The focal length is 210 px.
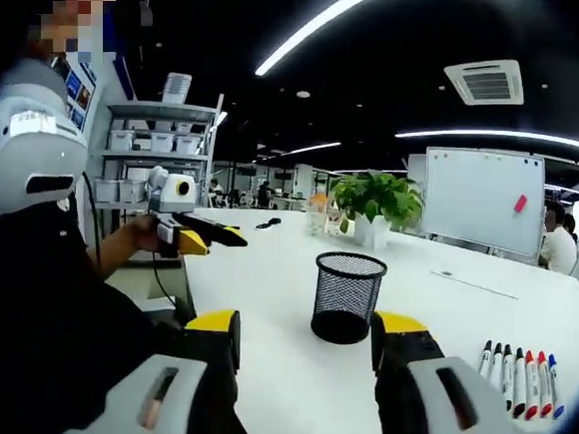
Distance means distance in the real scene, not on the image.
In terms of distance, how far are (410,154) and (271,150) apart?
3.62 meters

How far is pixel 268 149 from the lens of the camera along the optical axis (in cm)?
550.8

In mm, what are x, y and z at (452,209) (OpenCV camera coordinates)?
(1049, -55, 1060)

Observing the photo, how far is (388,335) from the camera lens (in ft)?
0.24

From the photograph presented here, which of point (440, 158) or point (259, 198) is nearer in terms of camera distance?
point (440, 158)

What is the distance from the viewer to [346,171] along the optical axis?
16.875 feet

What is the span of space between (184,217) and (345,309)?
11.36 inches

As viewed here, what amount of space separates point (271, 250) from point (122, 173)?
11.046 feet

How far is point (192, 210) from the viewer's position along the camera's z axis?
0.35m

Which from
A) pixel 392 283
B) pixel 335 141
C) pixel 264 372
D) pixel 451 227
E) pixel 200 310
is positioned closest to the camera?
pixel 264 372

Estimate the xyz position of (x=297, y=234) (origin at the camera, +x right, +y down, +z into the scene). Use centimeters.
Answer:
(3.7, 7.8, 91.5)

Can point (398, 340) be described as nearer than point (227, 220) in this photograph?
Yes

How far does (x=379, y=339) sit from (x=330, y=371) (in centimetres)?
13.7

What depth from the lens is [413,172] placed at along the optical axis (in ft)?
14.16

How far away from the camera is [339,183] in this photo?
0.81 metres

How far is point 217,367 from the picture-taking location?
62 millimetres

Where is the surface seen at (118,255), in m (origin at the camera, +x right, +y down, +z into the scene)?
(-0.320, 0.071, 0.291)

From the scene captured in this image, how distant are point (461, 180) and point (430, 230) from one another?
414 millimetres

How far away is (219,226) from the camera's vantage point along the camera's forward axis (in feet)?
1.07

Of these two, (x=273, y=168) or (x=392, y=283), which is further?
(x=273, y=168)

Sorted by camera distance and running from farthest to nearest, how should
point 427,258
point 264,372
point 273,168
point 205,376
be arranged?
1. point 273,168
2. point 427,258
3. point 264,372
4. point 205,376

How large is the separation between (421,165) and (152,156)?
5.18 m

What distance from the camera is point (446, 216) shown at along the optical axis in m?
1.10
